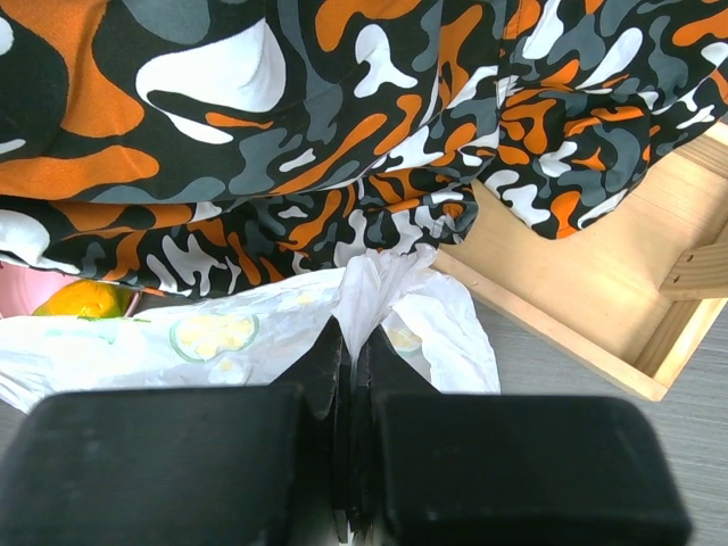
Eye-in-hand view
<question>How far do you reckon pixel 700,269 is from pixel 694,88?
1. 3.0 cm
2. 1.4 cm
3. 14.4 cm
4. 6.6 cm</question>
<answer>3</answer>
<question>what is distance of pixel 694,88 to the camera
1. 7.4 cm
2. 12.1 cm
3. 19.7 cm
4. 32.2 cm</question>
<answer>4</answer>
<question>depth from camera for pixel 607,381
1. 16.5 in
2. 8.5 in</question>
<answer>1</answer>
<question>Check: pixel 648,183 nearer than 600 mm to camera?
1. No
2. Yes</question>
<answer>2</answer>
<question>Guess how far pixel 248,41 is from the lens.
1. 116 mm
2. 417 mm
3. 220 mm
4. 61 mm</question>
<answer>1</answer>
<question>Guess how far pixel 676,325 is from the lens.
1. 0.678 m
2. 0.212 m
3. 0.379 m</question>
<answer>3</answer>
